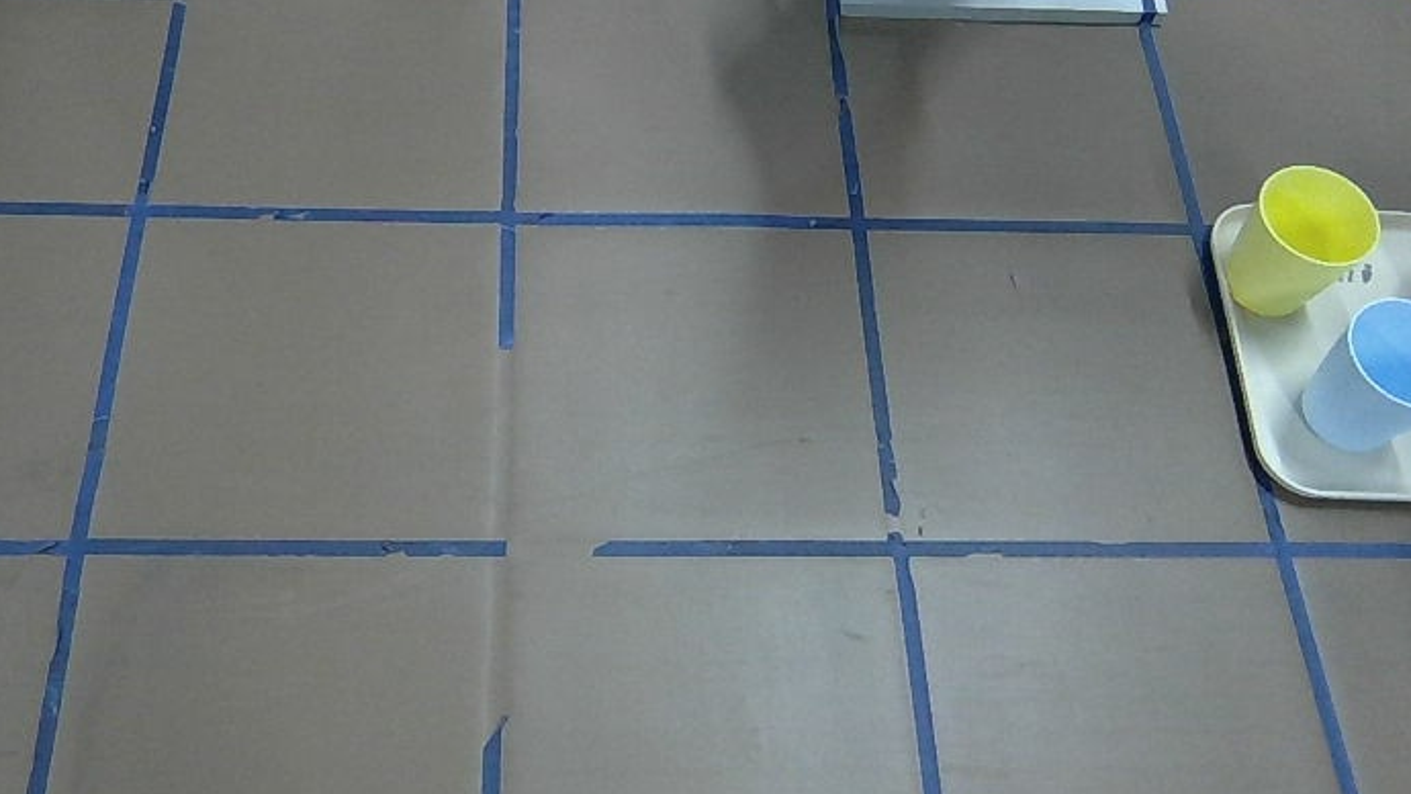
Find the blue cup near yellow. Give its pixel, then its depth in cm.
(1352, 400), 86.1 cm
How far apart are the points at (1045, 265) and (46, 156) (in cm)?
69.2
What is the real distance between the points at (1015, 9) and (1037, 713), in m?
0.535
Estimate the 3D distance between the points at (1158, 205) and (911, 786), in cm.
45.2
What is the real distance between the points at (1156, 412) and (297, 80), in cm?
63.3
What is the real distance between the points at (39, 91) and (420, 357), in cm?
34.9
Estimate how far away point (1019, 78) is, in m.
1.049
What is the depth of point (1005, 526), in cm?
87.5
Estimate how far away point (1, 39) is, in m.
1.030
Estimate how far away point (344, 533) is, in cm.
85.5
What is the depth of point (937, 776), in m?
0.798
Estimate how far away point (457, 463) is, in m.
0.874
